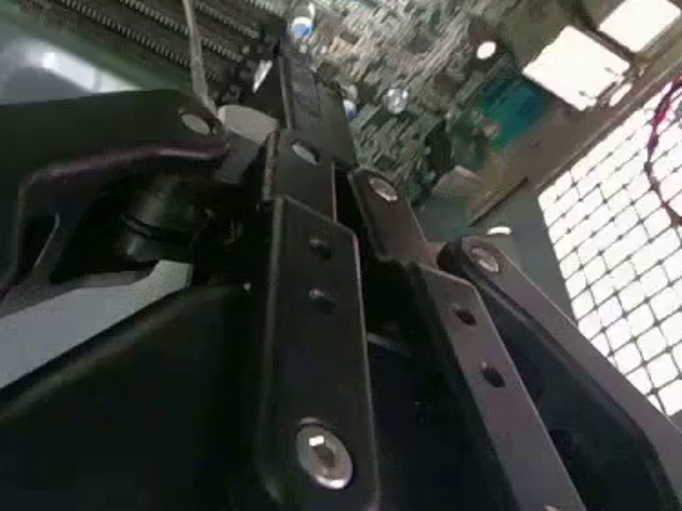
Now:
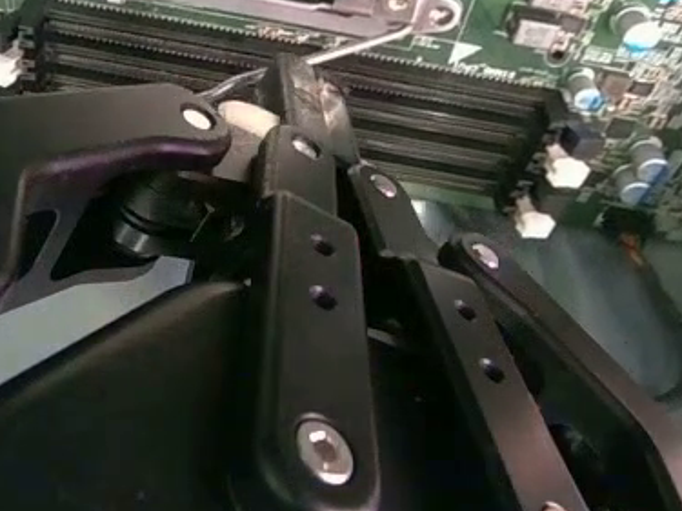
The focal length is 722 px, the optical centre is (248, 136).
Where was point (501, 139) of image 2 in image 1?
[231, 51]
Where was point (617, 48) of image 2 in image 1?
out of view
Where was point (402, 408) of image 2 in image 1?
on the gripper
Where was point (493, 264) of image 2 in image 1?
on the gripper
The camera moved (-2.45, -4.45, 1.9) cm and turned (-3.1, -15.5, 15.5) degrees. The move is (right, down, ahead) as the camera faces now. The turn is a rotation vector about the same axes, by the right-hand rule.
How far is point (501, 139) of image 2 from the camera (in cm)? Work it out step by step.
Match in image 1: (231, 51)
Lens distortion: small
Without the rotation = (231, 51) rotated by (3.1, 15.5, -15.5) degrees = (399, -10)
Parallax in y = -10 − 139 = -149 px
Pixels from centre = -10 − 136 = -146 px
Depth = (focal length × move down − pixels from centre × move ahead) ÷ parallax = (722 × (-4.45) − (-146) × 1.9) ÷ (-149) = (-3212.9 − (-277.4)) ÷ (-149) = -2935.5 ÷ (-149) = 19.7 cm
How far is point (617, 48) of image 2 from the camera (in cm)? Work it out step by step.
Match in image 1: out of view, so can't triangulate
Depth ≈ 18.1 cm
